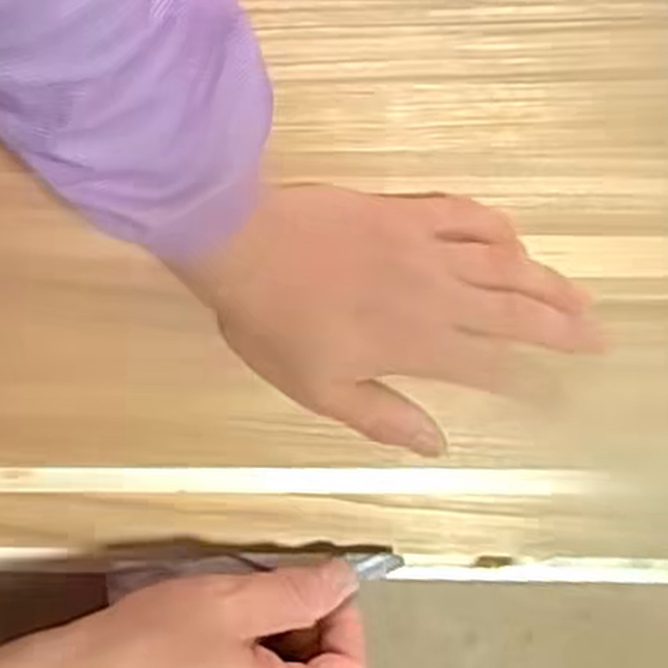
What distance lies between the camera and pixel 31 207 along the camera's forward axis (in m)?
0.417

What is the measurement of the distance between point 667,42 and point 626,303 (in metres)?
0.129

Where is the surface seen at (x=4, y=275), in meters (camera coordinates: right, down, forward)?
(-0.145, -0.025, 0.410)

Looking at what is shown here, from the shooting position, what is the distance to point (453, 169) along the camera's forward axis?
44.3 centimetres

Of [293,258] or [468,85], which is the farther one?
[468,85]

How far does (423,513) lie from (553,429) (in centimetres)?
6.5

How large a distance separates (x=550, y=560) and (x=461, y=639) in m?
0.066

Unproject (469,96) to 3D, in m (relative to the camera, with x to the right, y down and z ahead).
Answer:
(0.063, -0.111, 0.450)

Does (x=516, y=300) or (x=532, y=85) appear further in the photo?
(x=532, y=85)

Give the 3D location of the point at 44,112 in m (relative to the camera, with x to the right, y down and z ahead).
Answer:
(-0.090, -0.069, 0.286)

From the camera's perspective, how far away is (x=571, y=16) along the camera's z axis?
18.17 inches

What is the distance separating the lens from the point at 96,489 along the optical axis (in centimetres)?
40.7

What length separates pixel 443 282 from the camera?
402 millimetres

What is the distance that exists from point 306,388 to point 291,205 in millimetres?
75

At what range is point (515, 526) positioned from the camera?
0.432 meters

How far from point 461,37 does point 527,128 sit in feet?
0.176

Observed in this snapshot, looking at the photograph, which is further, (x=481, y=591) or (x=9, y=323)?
(x=481, y=591)

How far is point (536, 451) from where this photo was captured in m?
0.429

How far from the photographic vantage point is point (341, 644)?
1.281ft

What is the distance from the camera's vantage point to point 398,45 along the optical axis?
450mm

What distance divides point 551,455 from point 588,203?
0.113 m
